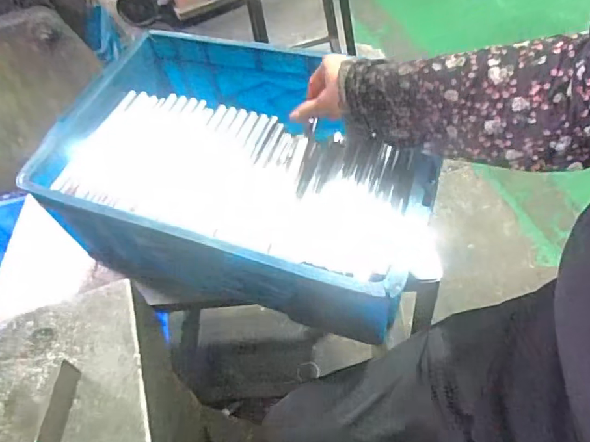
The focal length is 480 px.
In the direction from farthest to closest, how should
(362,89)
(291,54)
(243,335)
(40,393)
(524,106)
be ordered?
(243,335) → (291,54) → (362,89) → (524,106) → (40,393)

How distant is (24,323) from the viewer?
0.422m

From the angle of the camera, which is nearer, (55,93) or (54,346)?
(54,346)

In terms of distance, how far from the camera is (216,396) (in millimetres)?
1020

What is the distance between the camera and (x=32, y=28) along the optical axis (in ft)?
3.949

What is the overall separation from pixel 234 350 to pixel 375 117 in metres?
0.865

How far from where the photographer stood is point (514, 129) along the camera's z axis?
0.407 metres

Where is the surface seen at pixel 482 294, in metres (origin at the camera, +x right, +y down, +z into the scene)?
(0.483, 0.190, 1.206)

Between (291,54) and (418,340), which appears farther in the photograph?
(291,54)

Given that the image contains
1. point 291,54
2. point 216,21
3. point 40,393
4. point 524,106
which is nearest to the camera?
point 40,393

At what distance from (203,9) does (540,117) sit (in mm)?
1965

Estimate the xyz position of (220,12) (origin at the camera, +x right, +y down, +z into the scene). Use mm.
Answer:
(-318, -904, 2076)

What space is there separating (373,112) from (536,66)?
15.3 cm

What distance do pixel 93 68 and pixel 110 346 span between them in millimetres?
1197

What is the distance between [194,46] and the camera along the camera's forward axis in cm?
67.7

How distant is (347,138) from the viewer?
0.512m

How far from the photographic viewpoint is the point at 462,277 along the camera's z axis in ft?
4.033

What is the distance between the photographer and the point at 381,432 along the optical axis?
463mm

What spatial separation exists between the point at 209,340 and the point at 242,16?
1489 millimetres

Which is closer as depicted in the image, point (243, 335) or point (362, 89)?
point (362, 89)

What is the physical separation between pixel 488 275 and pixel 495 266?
0.040 metres

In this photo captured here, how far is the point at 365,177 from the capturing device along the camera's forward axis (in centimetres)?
52.6

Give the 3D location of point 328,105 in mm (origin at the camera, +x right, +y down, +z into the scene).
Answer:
(38, -129, 533)
